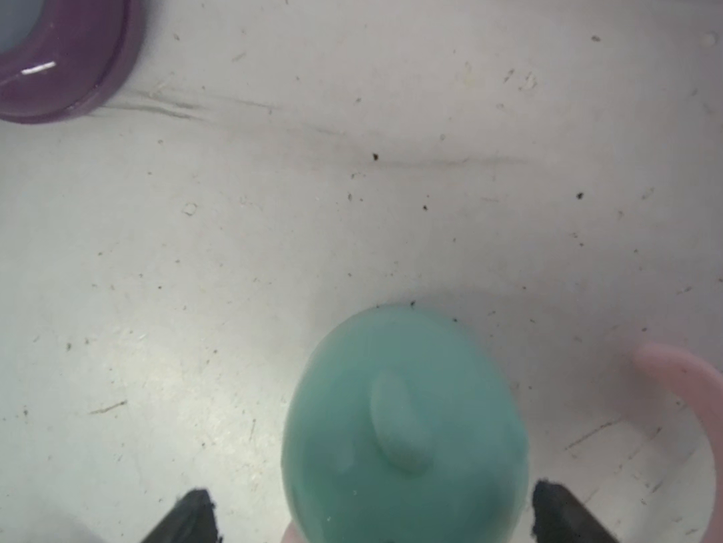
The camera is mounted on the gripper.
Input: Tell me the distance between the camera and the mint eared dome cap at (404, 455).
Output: Seen from the camera, the mint eared dome cap at (404, 455) lies at a depth of 9.3 cm.
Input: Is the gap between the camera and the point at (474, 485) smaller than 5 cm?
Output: No.
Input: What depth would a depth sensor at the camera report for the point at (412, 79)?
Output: Along the camera's viewing axis, the point at (412, 79) is 13.7 cm out.
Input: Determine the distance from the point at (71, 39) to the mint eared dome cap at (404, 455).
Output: The segment joining the point at (71, 39) and the mint eared dome cap at (404, 455) has a length of 13.3 cm.
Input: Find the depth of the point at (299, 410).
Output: Seen from the camera, the point at (299, 410) lies at a depth of 11.4 cm.
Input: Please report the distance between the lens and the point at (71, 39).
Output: The point at (71, 39) has a depth from the camera of 12.3 cm.
